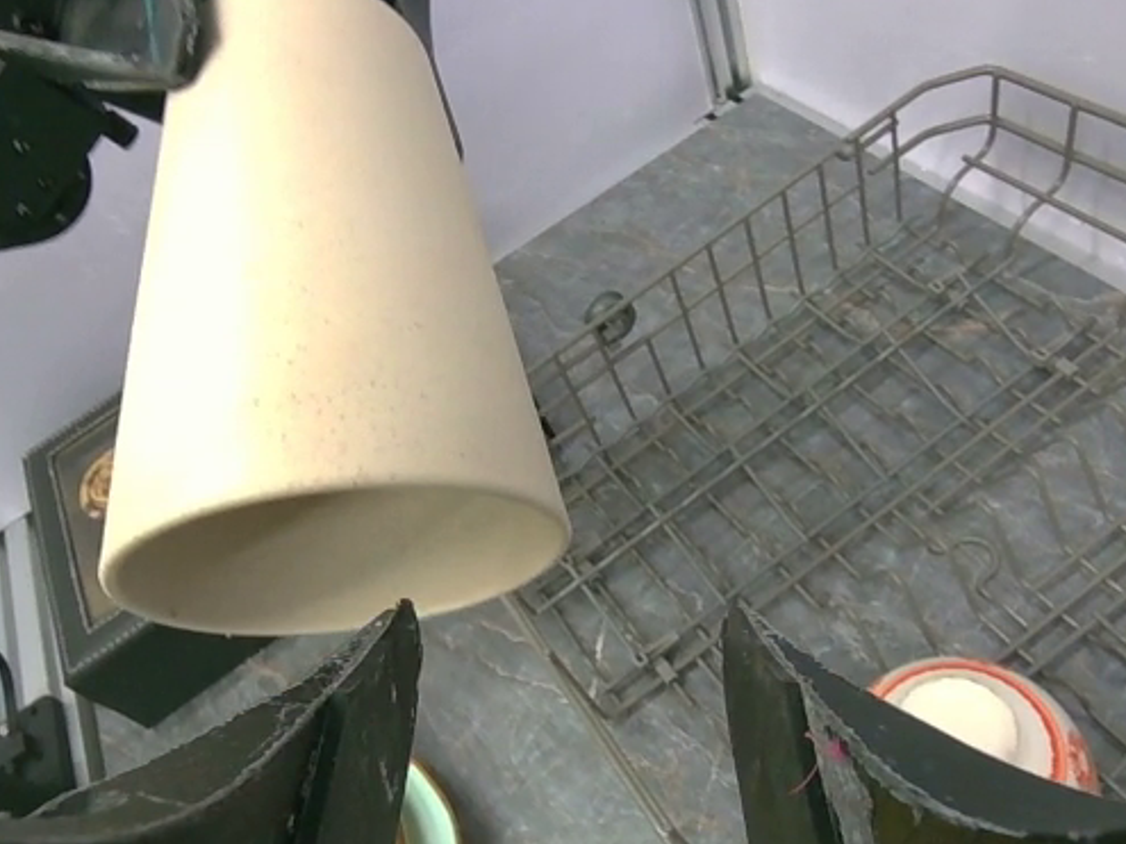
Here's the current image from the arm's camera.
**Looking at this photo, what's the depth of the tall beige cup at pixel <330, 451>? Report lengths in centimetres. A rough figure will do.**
14 cm

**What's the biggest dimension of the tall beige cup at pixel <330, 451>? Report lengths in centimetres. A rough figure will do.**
14 cm

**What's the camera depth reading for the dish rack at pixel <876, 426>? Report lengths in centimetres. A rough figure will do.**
54 cm

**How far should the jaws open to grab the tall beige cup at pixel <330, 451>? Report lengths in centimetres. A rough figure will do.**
7 cm

